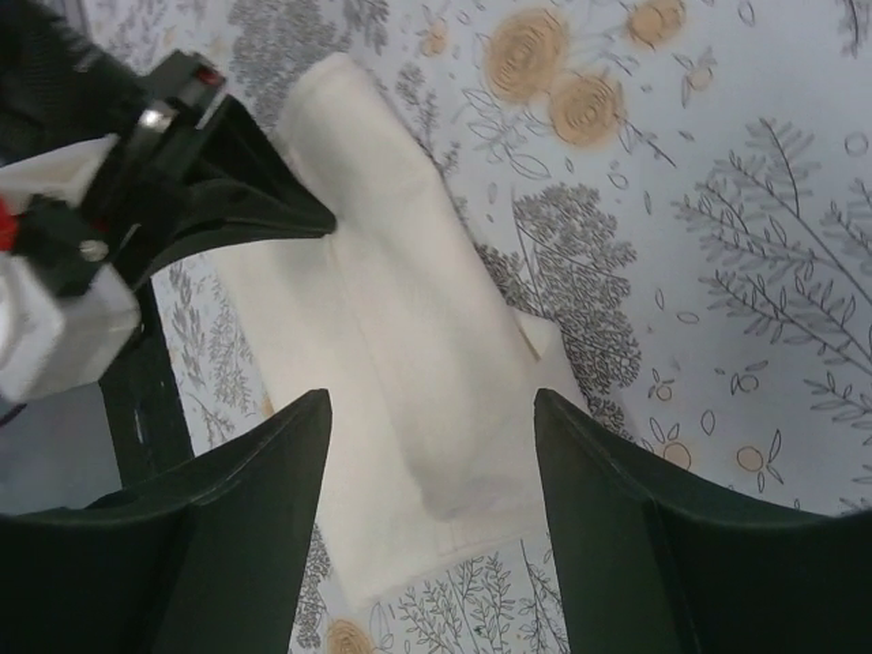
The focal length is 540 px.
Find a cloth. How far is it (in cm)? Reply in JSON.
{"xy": [386, 314], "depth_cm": 27.5}
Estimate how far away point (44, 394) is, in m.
0.154
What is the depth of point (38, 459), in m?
0.593
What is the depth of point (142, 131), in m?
0.172
